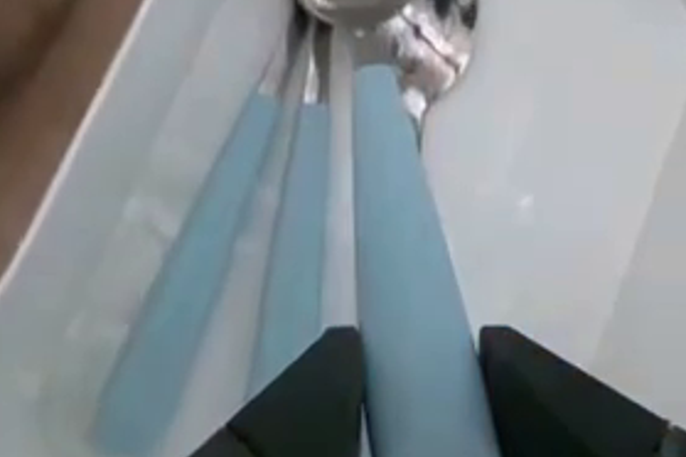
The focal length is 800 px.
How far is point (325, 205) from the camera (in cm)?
18.7
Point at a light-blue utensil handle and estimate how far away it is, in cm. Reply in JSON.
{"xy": [431, 428], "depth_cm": 9.1}
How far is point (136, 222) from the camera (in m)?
0.185
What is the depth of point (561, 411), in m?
0.078
